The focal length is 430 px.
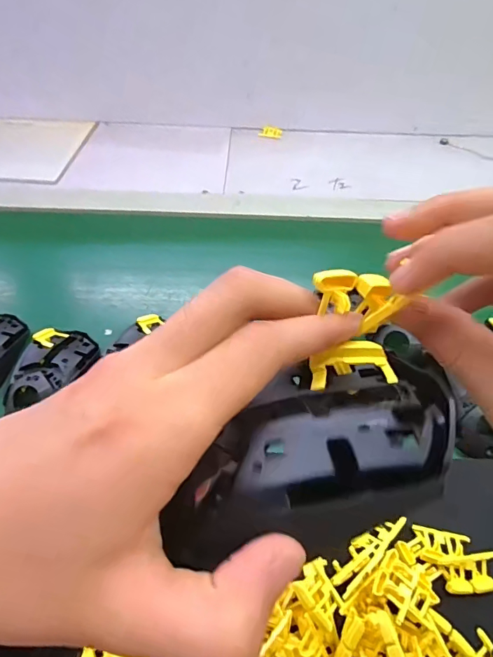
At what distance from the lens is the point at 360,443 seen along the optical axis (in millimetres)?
123

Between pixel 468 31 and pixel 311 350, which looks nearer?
pixel 311 350

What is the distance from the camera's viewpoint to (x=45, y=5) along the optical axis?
72.9 cm

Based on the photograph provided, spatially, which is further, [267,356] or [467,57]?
[467,57]

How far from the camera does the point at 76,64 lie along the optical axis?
791 mm

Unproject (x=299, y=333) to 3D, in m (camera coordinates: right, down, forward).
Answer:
(0.017, 0.002, 0.141)

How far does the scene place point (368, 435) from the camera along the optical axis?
12.4cm

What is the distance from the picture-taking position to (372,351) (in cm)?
15.7

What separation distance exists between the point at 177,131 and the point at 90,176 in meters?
0.21

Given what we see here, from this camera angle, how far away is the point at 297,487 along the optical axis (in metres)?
0.12

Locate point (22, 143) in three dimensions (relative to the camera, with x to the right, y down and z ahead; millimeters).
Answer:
(-411, -338, 791)

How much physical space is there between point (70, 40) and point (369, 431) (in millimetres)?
905

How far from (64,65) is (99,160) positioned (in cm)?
20.2

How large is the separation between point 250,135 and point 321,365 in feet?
2.47

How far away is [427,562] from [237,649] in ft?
0.94

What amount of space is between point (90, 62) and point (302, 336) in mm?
856

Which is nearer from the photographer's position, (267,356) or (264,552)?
(264,552)

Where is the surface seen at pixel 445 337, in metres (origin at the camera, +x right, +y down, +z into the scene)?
(0.071, 0.003, 0.155)

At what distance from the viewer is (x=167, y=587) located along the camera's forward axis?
110mm

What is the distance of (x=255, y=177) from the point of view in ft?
2.36

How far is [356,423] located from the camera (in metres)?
0.13

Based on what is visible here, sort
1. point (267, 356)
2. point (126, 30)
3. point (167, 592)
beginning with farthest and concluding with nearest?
point (126, 30)
point (267, 356)
point (167, 592)

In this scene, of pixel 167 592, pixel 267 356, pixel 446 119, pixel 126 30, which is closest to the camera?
pixel 167 592
